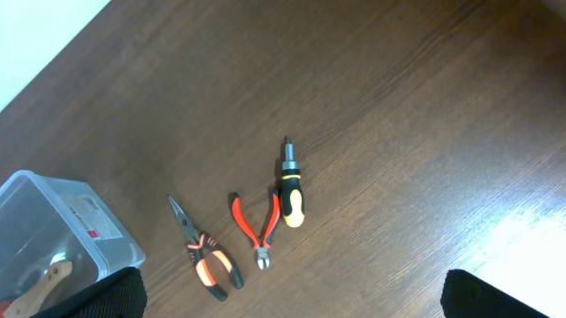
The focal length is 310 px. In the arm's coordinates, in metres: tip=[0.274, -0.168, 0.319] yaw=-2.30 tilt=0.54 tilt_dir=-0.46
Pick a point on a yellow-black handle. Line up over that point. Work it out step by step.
Yellow-black handle: pixel (292, 197)
Spot straight below the gripper: (332, 219)
Gap right in the picture ≈ -0.049 m
Gap up in the picture ≈ 0.030 m
Picture right, in the arm's axes = (cos(yaw), sin(yaw)) = (cos(-2.30), sin(-2.30)) = (-0.666, -0.746)
Picture up, in the arm's axes = (-sin(yaw), cos(yaw)) = (0.746, -0.666)
Move = gap right × picture right + gap up × picture up = -0.049 × (-0.666, -0.746) + 0.030 × (0.746, -0.666) = (0.055, 0.017) m
New position = tip + move = (0.274, -0.168) + (0.055, 0.017) = (0.329, -0.151) m
Distance to move = √(0.055² + 0.017²) = 0.058 m
Already lined up (within 0.02 m)? 0.058 ≥ 0.02, so no
